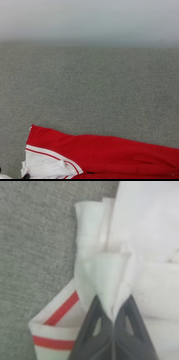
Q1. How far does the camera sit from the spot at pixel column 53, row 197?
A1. About 115mm.

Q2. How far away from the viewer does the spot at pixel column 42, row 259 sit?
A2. Maybe 114mm.

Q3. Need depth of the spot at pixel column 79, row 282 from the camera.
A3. About 114mm from the camera.

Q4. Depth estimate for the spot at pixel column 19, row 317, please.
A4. Estimated at 114mm.

